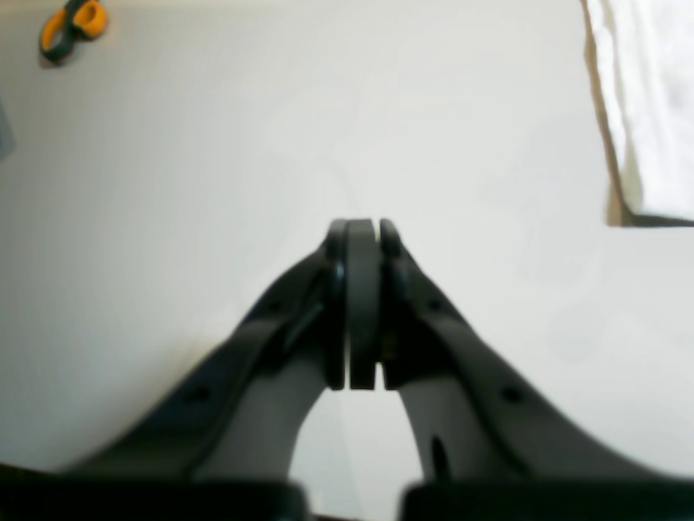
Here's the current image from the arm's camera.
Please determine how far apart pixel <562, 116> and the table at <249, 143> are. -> 21.2cm
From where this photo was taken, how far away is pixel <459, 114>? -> 24.6cm
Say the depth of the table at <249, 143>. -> 30.8cm
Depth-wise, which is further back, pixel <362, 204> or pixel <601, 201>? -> Pixel <362, 204>
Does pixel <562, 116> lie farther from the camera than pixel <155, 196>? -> No
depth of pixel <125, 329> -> 28.0cm
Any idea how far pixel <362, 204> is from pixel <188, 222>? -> 13.5cm
